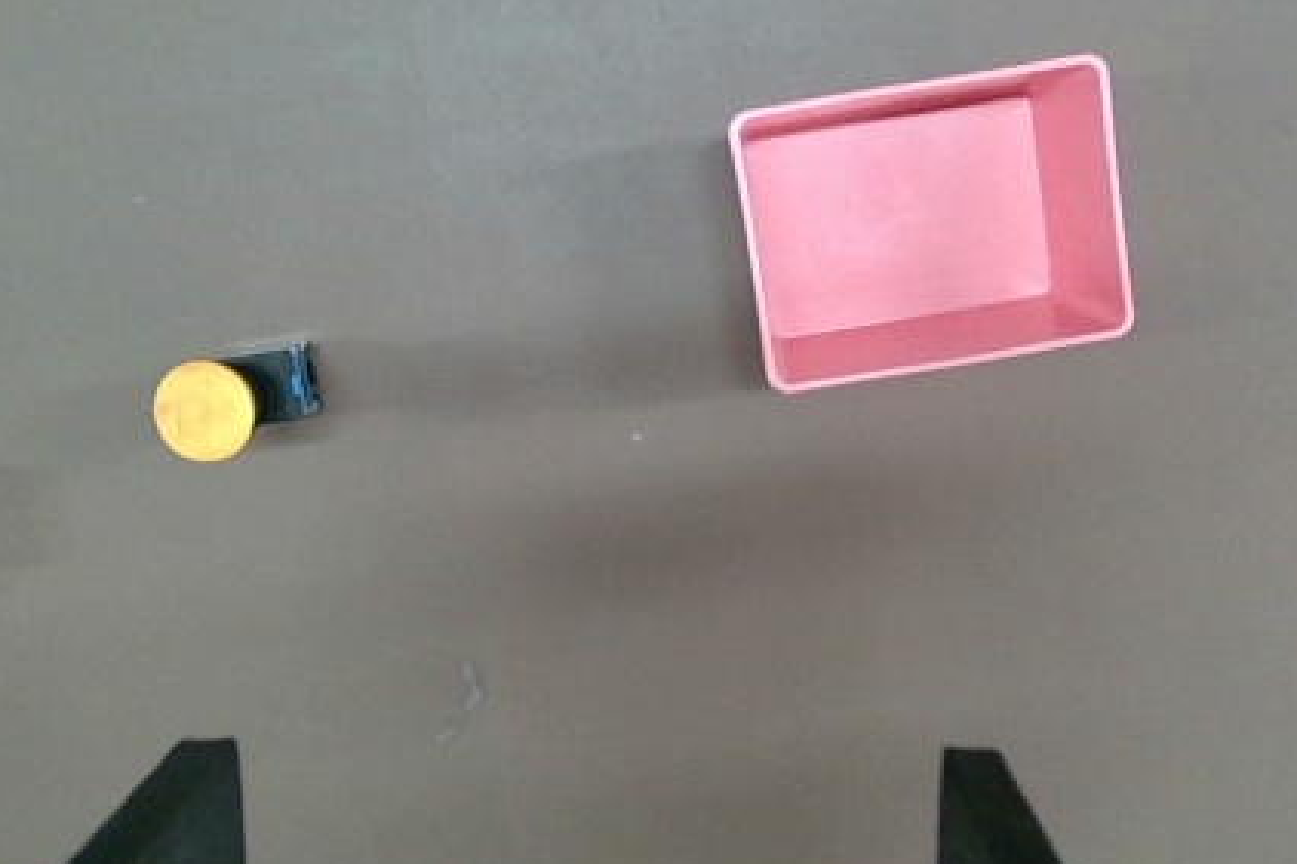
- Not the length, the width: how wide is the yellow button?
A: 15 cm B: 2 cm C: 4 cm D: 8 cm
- C
